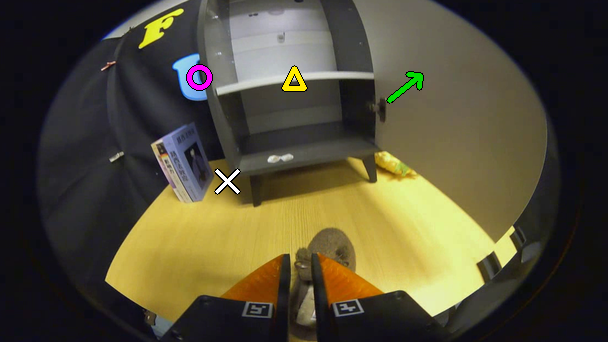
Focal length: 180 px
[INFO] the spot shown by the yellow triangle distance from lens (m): 0.290
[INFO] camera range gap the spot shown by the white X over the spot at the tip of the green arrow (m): 0.367
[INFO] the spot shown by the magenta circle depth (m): 0.525
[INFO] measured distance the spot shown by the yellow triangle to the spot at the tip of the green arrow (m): 0.219
